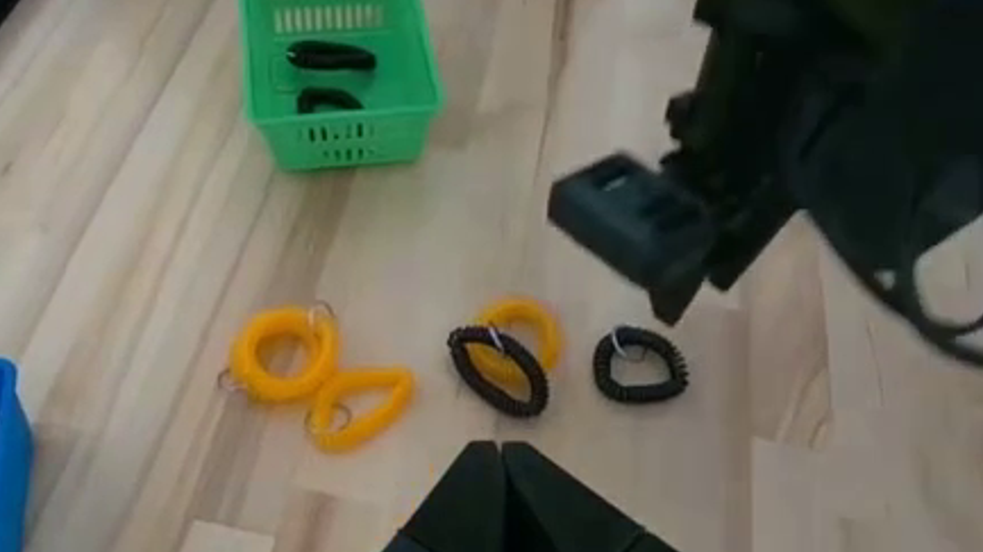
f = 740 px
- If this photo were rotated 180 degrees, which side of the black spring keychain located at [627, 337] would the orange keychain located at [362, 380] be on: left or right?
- right
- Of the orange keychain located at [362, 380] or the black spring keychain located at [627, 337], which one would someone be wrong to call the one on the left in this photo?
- the black spring keychain
